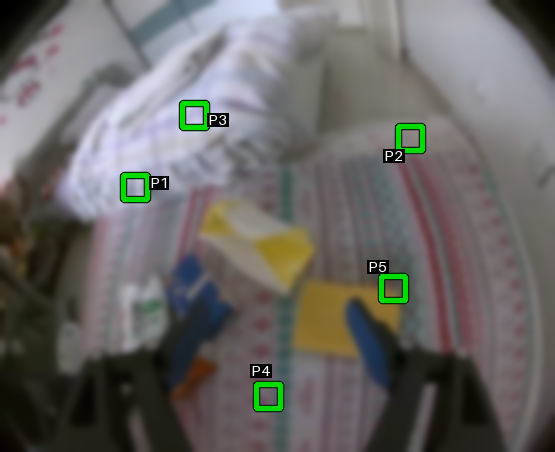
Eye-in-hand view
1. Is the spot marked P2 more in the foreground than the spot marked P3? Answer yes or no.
No.
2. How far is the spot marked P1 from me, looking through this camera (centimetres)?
28.2
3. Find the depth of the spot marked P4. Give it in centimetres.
17.4
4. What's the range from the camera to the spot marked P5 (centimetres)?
18.8
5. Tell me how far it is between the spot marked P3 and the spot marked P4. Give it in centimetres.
30.8
